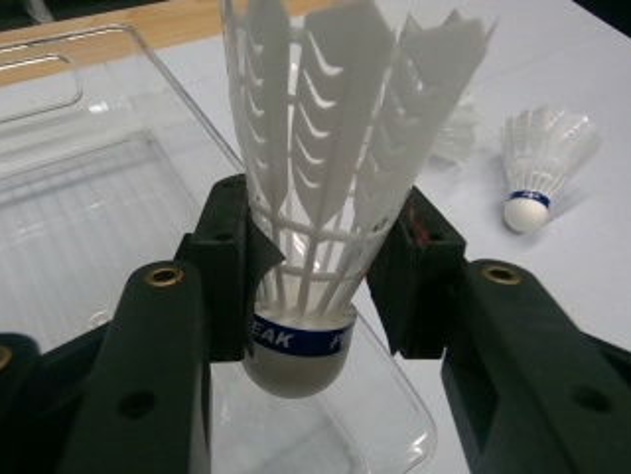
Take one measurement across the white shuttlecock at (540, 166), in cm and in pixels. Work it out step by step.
Real size ≈ 5.1 cm
Opposite edges: (501, 138), (564, 183)
Size in pixels = √((564 - 501)² + (183 - 138)²) = 77 px
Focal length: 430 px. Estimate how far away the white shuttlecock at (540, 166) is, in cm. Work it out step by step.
Distance = focal length · real size / size in pixels = 430 · 5.1 / 77 = 28.5 cm
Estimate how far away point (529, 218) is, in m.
0.27
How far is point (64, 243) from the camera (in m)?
0.24
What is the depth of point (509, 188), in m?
0.29
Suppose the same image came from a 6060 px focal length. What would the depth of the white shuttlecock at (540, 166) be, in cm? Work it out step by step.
Distance = focal length · real size / size in pixels = 6060 · 5.1 / 77 = 401.4 cm
